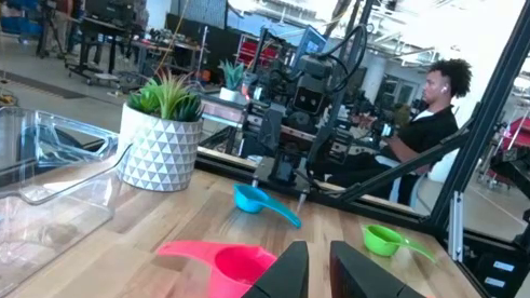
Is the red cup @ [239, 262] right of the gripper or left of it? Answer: left
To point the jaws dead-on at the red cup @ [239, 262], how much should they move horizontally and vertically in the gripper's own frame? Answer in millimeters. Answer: left by 70; down by 151
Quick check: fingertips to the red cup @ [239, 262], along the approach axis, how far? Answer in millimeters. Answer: 253
